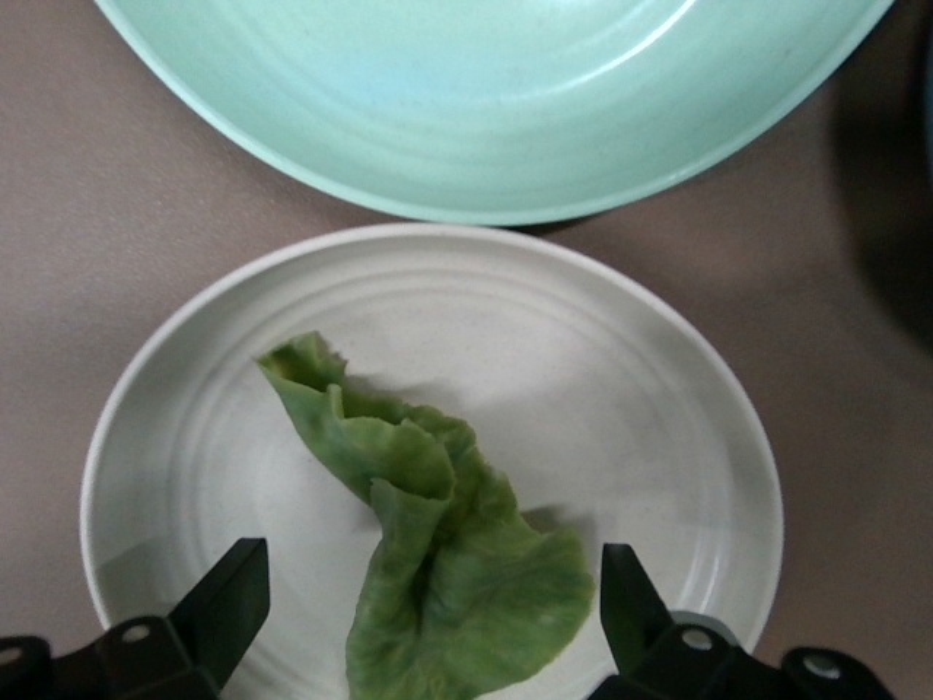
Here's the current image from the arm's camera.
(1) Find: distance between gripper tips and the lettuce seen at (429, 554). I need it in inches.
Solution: ~0.3 inches
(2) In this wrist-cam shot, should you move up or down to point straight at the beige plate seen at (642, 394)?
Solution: up
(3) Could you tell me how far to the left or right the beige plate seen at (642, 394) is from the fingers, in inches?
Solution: right: 2.3 inches
